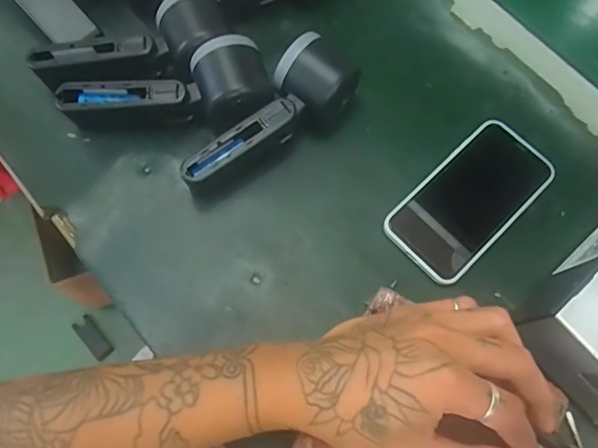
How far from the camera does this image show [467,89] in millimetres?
446

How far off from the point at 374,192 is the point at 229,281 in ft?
0.46

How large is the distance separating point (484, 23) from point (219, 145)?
0.28 m

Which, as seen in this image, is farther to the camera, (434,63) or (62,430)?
(434,63)

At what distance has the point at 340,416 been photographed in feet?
0.89

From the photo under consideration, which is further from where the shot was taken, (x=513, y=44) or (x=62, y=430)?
(x=513, y=44)

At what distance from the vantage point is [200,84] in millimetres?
392

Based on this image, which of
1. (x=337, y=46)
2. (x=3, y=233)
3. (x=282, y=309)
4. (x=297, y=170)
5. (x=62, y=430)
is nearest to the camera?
(x=62, y=430)

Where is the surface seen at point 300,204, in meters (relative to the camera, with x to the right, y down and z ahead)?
(0.001, -0.016, 0.407)

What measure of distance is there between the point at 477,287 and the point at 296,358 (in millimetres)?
176

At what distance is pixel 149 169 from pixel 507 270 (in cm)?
30.5

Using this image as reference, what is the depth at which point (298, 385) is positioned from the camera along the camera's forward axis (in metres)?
0.28

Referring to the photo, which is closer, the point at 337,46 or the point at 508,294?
the point at 508,294

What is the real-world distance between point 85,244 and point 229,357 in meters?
0.16

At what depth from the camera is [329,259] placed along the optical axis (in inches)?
15.42

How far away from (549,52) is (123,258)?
427 millimetres

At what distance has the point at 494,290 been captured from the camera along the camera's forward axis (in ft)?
1.29

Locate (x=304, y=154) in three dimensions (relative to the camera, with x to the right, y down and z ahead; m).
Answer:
(0.005, -0.059, 0.422)

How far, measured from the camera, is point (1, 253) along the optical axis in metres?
1.12

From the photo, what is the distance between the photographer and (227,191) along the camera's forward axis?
0.41 metres

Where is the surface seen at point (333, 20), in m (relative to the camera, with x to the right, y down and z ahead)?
(0.032, -0.193, 0.467)

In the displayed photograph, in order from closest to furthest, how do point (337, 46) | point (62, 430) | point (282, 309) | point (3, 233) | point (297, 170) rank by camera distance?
point (62, 430) → point (282, 309) → point (297, 170) → point (337, 46) → point (3, 233)

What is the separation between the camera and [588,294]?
312 millimetres
